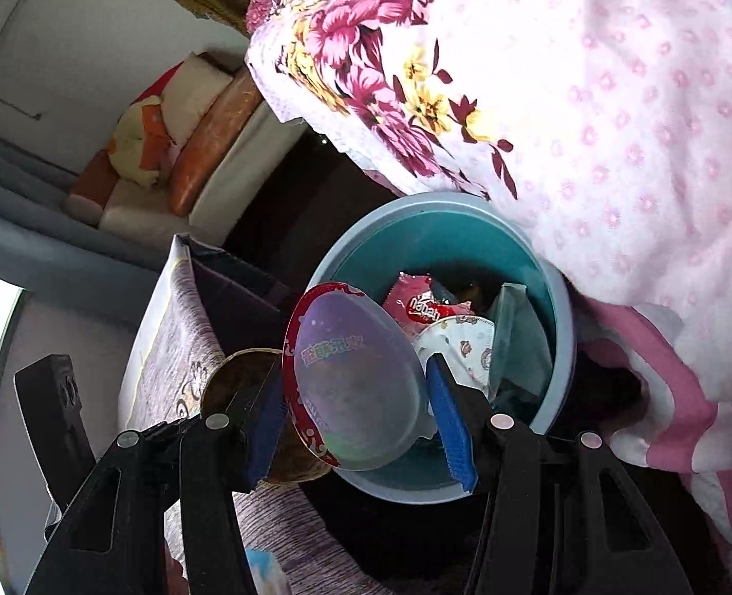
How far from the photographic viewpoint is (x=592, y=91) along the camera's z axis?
6.3cm

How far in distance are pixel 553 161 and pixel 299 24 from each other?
329 millimetres

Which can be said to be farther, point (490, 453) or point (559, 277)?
point (559, 277)

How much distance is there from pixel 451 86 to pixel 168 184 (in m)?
1.475

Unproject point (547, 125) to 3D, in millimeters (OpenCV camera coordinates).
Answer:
(64, -60, 86)

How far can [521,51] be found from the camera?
8.2cm

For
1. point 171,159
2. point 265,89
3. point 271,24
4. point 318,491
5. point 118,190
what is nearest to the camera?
point 318,491

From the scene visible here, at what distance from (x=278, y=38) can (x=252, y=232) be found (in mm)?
1056

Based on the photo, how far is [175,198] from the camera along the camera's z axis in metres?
1.053

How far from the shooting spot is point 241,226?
135.9 cm

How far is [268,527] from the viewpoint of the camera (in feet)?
0.602

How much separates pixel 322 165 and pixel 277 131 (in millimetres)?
238

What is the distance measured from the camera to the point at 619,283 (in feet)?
0.249

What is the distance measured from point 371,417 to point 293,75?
1.216 ft

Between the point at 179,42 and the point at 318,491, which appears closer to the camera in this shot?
the point at 318,491

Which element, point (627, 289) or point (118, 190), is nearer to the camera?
point (627, 289)

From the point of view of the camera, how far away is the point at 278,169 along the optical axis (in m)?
1.354

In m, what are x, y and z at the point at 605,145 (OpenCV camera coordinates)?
(0.072, -0.044, 0.066)

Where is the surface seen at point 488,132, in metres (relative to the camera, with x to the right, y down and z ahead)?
(0.055, -0.073, 0.119)

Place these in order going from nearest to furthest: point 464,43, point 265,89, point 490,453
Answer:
1. point 490,453
2. point 464,43
3. point 265,89

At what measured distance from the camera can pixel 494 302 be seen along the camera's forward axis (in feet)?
1.012

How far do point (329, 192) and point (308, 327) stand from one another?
1066 millimetres

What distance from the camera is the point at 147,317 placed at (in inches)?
20.23
